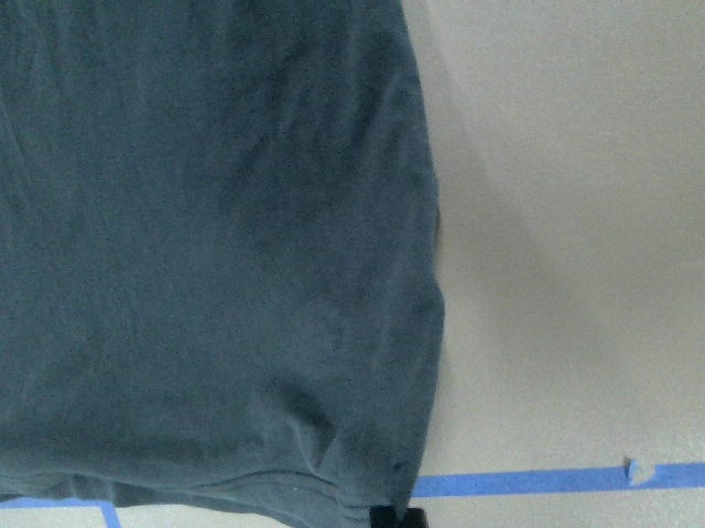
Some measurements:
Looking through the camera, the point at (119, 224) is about 241 mm away.
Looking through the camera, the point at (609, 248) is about 183 mm away.
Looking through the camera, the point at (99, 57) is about 227 mm away.
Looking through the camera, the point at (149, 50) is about 220 mm away.
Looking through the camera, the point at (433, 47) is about 188 mm away.
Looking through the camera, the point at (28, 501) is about 301 mm away.
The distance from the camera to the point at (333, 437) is 212 mm.
